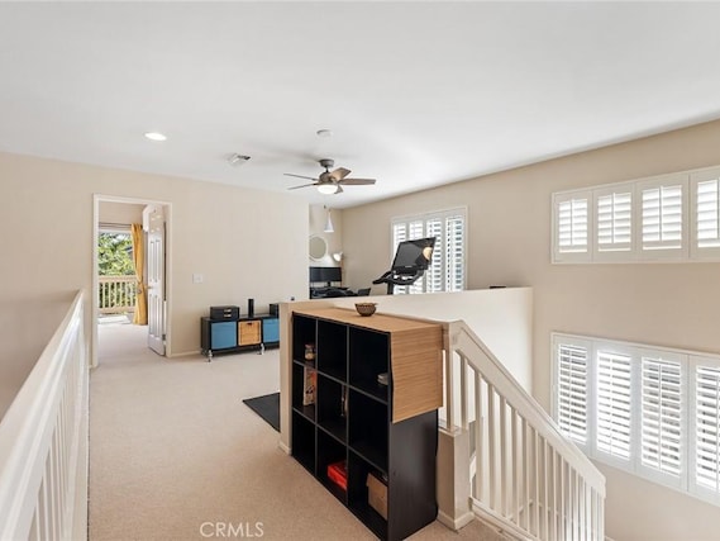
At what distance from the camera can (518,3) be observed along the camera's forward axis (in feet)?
6.08

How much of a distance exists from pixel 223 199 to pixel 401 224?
310cm

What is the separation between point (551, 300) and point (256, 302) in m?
4.16

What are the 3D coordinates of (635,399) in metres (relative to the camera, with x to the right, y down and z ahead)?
(2.88, 1.35, 3.90)

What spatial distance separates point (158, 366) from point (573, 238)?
531cm

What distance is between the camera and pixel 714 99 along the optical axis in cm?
299

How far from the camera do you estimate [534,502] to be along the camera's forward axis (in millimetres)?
2299

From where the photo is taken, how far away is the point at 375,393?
6.37 ft

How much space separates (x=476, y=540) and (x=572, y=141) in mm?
3776

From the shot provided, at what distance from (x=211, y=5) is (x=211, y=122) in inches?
58.7

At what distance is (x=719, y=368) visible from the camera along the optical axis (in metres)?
3.40

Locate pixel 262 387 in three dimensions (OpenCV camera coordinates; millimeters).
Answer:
(-1055, 1249, 3804)

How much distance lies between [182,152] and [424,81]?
2774mm

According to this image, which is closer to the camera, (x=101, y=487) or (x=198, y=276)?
(x=101, y=487)

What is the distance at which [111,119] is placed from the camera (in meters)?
3.03

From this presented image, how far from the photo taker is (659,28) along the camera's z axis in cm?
210

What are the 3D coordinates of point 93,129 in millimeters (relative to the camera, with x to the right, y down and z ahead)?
(-2502, -1313, 3240)

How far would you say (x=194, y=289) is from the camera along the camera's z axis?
5.03 meters

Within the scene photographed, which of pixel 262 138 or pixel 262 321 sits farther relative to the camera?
pixel 262 321

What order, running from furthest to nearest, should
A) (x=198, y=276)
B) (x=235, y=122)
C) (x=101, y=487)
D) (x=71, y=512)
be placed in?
(x=198, y=276) → (x=235, y=122) → (x=101, y=487) → (x=71, y=512)

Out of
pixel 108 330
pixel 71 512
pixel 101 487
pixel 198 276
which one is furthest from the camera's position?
pixel 108 330

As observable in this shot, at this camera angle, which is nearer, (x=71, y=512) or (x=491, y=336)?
(x=71, y=512)

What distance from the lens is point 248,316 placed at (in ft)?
17.3
